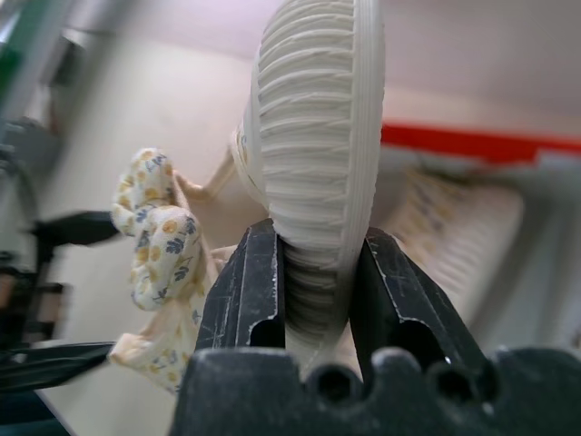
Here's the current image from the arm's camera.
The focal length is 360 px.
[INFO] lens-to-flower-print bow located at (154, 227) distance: 14.9 cm.
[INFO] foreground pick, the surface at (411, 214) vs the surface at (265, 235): The surface at (265, 235).
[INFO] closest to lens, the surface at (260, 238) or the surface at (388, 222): The surface at (260, 238).
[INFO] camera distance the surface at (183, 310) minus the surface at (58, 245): -6.3 cm.
